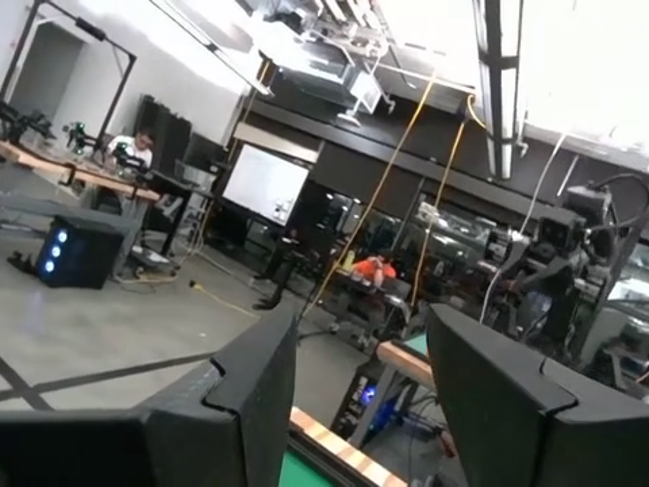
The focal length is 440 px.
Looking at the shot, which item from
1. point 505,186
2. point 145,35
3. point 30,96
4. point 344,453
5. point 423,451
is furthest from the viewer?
point 505,186

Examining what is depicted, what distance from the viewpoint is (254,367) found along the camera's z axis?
0.07 metres

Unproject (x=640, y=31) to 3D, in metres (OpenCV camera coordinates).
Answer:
(1.967, -1.319, 2.724)

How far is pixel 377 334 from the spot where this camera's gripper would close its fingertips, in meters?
4.52

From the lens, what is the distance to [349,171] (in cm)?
524.6

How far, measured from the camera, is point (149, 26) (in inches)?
163.16

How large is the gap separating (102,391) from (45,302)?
972 millimetres

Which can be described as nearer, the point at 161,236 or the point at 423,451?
the point at 423,451

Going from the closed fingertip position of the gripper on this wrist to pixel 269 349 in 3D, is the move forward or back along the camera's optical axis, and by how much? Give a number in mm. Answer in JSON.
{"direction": "back", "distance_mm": 31}

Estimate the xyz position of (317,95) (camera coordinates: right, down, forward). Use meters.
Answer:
(-0.093, -1.815, 5.388)

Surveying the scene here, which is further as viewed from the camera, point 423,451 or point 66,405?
point 423,451

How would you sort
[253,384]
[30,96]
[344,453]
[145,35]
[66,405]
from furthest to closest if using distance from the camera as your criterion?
[145,35], [30,96], [66,405], [344,453], [253,384]

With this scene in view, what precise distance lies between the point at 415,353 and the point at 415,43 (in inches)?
117.42

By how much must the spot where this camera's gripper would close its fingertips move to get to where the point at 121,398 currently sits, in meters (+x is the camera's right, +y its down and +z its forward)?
(-1.023, 0.751, 2.045)

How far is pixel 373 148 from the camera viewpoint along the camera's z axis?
5.18 m

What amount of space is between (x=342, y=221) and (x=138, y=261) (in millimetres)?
2247

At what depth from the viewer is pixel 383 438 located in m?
2.47

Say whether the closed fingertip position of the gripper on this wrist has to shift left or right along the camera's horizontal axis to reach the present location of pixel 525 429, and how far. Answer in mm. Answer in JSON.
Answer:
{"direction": "right", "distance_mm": 20}

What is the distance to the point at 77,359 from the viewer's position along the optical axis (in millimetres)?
2312

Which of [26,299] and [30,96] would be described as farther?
[30,96]

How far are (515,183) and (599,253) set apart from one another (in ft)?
14.48

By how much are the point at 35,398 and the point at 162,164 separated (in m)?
2.43

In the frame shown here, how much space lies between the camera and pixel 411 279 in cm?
483.1

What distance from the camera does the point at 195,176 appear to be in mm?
3944

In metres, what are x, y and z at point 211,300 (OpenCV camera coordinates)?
(-1.071, 0.545, 4.141)

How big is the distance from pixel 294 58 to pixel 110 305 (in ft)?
9.79

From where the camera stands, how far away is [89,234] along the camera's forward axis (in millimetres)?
3034
